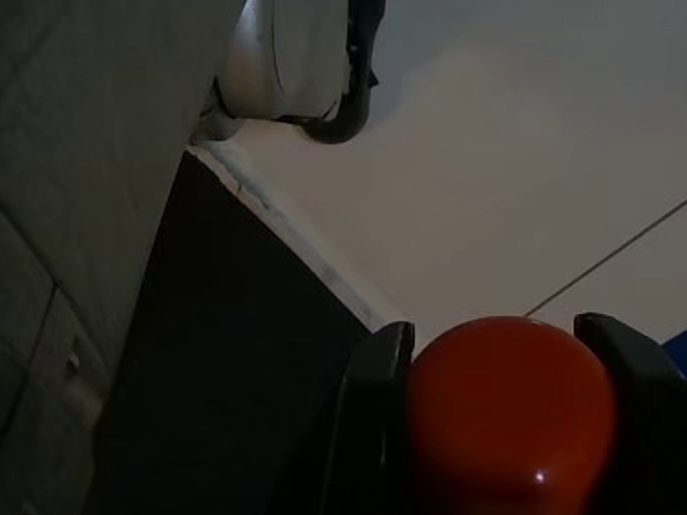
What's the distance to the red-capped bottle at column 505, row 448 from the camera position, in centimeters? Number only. 7.9
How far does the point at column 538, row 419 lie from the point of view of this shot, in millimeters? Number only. 81
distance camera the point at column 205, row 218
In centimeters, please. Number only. 66.6
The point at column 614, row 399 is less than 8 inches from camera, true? Yes
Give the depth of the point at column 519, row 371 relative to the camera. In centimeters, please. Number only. 8.5
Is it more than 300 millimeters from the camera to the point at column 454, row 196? Yes
